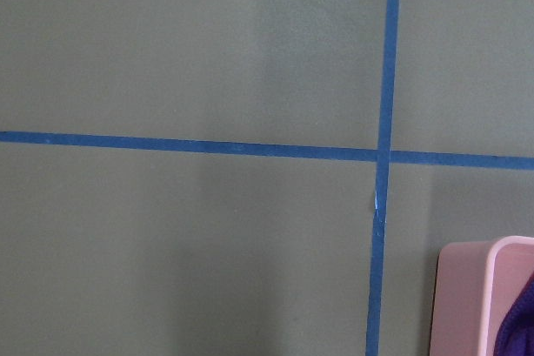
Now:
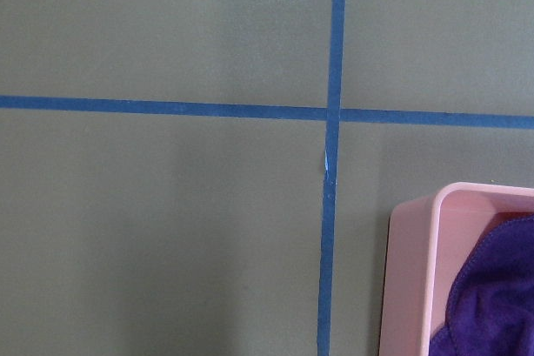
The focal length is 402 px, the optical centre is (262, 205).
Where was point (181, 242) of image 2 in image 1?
[235, 273]
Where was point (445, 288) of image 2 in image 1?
[494, 329]
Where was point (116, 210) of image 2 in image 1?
[176, 241]
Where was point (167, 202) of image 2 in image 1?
[223, 235]
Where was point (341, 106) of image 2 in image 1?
[391, 148]
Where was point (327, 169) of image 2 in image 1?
[377, 208]
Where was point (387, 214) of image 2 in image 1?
[436, 253]
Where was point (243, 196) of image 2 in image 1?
[295, 231]
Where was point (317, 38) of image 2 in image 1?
[369, 84]
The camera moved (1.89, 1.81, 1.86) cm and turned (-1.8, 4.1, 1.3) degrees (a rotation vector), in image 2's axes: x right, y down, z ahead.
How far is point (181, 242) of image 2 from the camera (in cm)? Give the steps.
Same point in image 1: (235, 273)
Lens distortion: small
Without the rotation = (235, 273) rotated by (1.8, -4.1, -1.3) degrees = (208, 261)
Shift in x = 208 - 181 = 27 px
Pixels from centre = 208 - 262 = -54 px
Depth = (focal length * move right - pixels from centre * move ahead) / shift = (402 * 1.89 - (-54) * 1.86) / 27 = (759.78 - (-100.44)) / 27 = 860.22 / 27 = 31.9 cm
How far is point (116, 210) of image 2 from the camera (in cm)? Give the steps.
Same point in image 1: (176, 241)
Lens distortion: small
Without the rotation = (176, 241) rotated by (1.8, -4.1, -1.3) degrees = (146, 231)
Shift in x = 146 - 116 = 30 px
Pixels from centre = 146 - 262 = -116 px
Depth = (focal length * move right - pixels from centre * move ahead) / shift = (402 * 1.89 - (-116) * 1.86) / 30 = (759.78 - (-215.76)) / 30 = 975.54 / 30 = 32.5 cm
